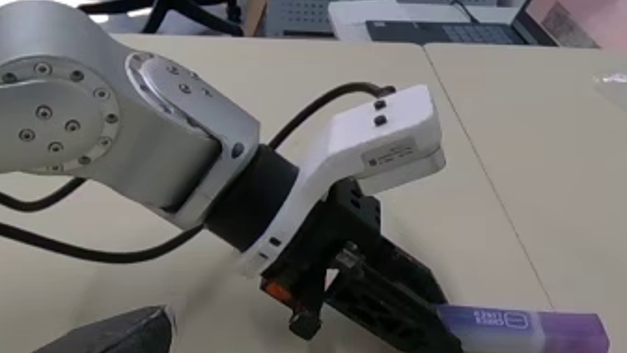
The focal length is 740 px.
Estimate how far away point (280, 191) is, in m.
0.324
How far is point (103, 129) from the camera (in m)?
0.285
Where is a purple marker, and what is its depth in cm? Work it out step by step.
Pixel: (497, 331)
Endpoints: (451, 329), (609, 340)
Size in the image = √((609 − 451)² + (340 − 329)²) = 158 px
Real size ≈ 8.5 cm
Distance = focal length × real size / size in the image = 740 × 8.5 / 158 = 39.8 cm
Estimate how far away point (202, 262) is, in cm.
41.7
